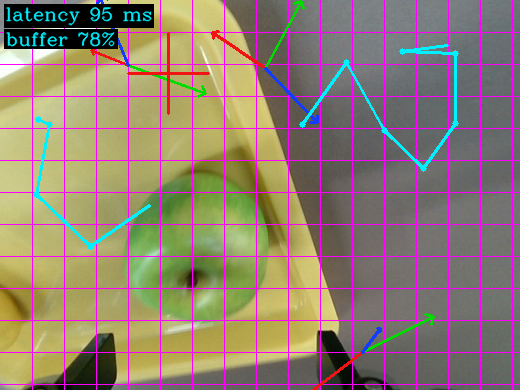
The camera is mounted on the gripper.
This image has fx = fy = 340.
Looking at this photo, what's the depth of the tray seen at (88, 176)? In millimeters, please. ~223 millimetres
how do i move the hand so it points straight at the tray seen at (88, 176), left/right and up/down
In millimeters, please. 87 millimetres left and 77 millimetres up
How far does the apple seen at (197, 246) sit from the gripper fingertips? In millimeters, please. ~45 millimetres
